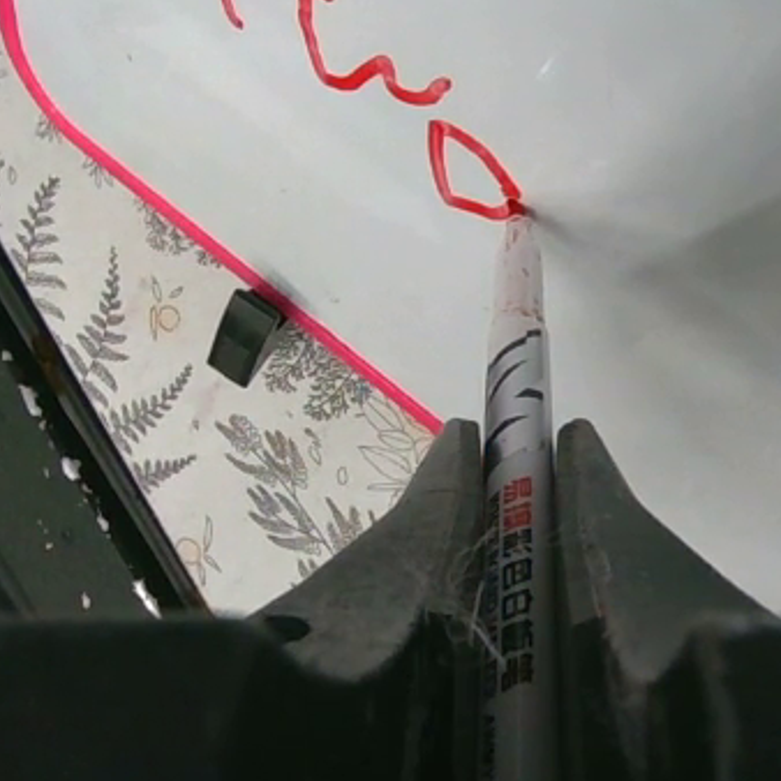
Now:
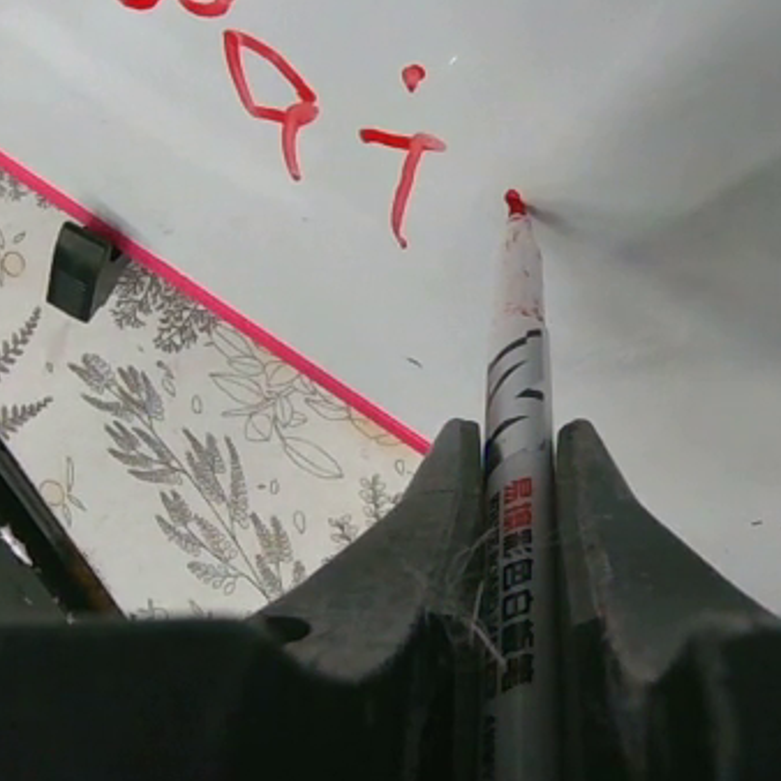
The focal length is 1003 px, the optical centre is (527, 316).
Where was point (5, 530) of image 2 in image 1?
[139, 584]
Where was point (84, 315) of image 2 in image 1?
[243, 380]
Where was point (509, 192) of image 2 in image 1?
moved
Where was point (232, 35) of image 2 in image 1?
[445, 131]
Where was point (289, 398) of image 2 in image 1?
hidden
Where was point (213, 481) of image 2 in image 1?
hidden
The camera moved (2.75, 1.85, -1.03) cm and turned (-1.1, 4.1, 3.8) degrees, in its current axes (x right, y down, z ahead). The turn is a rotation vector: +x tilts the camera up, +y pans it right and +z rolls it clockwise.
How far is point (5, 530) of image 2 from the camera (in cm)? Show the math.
Same point in image 1: (139, 584)
Lens distortion: small
With the camera's turn undone = (139, 584) rotated by (1.1, -4.1, -3.8) degrees = (75, 599)
Shift in x = 75 - 5 = 70 px
Pixels from centre = 75 - 527 = -452 px
Depth = (focal length * move right - pixels from centre * move ahead) / shift = (1003 * 2.75 - (-452) * (-1.03)) / 70 = (2758.25 - 465.56) / 70 = 2292.69 / 70 = 32.8 cm
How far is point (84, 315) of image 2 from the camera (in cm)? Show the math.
Same point in image 1: (243, 380)
Lens distortion: small
With the camera's turn undone = (243, 380) rotated by (1.1, -4.1, -3.8) degrees = (169, 383)
Shift in x = 169 - 84 = 85 px
Pixels from centre = 169 - 527 = -358 px
Depth = (focal length * move right - pixels from centre * move ahead) / shift = (1003 * 2.75 - (-358) * (-1.03)) / 85 = (2758.25 - 368.74) / 85 = 2389.51 / 85 = 28.1 cm
